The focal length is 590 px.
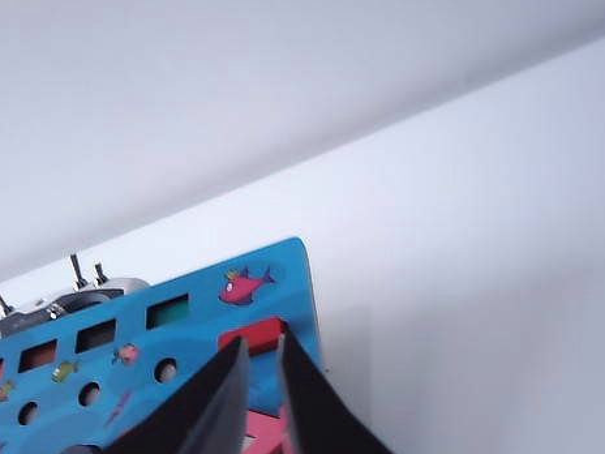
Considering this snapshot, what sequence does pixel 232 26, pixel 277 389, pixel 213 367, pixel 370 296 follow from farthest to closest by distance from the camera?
pixel 232 26, pixel 370 296, pixel 277 389, pixel 213 367

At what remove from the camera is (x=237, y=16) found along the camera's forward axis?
0.503 m

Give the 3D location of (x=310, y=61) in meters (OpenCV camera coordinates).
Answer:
(0.007, -0.145, 0.530)

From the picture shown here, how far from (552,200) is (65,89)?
0.421m

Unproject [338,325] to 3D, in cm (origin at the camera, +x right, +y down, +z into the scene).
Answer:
(2.1, 5.9, 35.0)

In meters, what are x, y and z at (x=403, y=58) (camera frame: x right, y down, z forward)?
(0.089, -0.148, 0.528)

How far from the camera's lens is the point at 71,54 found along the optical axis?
0.522 metres

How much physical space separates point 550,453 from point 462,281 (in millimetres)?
118

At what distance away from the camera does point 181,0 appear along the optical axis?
49.5cm

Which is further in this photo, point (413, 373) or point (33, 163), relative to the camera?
point (33, 163)

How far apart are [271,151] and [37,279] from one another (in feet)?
0.952

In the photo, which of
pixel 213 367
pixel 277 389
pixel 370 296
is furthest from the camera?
pixel 370 296

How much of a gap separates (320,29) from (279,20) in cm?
3.5

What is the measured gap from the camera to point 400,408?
0.915ft

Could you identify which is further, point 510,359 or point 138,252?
point 138,252

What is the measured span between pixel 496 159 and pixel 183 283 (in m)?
0.237

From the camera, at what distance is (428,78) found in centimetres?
54.0

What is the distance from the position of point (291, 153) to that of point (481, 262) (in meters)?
0.288

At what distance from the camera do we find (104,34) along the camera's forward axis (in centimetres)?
51.1

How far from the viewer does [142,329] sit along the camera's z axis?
305 millimetres

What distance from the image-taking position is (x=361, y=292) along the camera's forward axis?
1.198 ft

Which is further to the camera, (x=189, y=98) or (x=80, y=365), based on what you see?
(x=189, y=98)

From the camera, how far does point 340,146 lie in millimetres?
559
